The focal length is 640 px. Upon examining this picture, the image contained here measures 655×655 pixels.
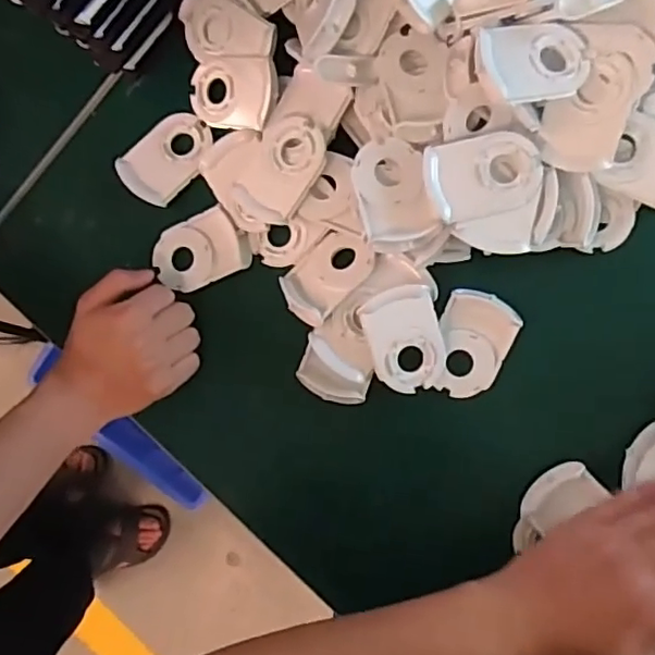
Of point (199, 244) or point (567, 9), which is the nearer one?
point (567, 9)

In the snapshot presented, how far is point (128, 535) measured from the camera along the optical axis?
1.375 m

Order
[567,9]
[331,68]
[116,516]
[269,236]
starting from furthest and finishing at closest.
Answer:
[116,516] → [269,236] → [331,68] → [567,9]

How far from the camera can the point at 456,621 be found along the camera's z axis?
40.4 cm

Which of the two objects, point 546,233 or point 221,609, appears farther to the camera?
point 221,609

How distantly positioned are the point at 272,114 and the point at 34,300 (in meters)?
0.267

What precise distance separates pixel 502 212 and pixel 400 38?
155 millimetres

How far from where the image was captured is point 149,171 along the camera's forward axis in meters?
0.545

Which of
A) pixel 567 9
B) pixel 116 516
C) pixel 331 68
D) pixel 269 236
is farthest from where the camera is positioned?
pixel 116 516

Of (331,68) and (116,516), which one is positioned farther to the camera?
(116,516)

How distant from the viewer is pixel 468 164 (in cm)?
46.4

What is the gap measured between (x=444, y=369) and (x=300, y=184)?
0.185 metres

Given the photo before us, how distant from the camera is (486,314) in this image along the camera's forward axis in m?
0.503

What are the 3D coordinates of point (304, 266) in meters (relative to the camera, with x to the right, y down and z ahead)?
(-0.019, -0.051, 0.530)

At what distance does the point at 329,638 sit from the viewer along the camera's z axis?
396mm

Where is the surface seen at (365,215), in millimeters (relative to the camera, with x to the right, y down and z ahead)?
(28, -83, 476)

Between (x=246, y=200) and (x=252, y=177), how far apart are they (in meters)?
0.019

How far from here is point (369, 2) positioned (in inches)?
18.73

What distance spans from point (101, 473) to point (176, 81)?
42.49 inches

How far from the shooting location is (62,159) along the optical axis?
1.863 ft

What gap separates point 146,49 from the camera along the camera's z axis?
1.817 ft

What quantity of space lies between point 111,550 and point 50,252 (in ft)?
3.209

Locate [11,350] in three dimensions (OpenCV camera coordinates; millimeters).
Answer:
(-757, 56, 1525)
